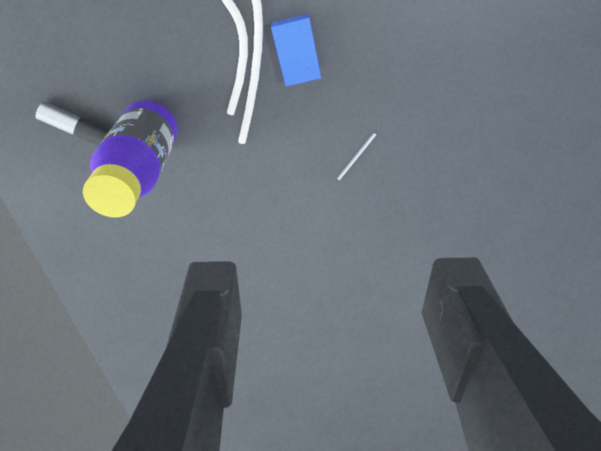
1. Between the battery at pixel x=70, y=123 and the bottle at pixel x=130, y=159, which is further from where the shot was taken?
battery
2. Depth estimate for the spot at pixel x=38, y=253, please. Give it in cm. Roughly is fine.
41
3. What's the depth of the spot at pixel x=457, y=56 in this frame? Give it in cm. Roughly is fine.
31
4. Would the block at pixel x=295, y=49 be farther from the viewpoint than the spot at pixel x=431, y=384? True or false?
False
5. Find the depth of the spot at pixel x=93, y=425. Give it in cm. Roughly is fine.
235
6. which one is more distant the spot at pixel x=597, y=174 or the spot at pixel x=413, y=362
spot at pixel x=413, y=362
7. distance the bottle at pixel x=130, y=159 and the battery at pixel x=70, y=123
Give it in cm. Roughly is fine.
9
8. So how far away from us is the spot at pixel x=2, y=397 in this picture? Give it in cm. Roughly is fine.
217
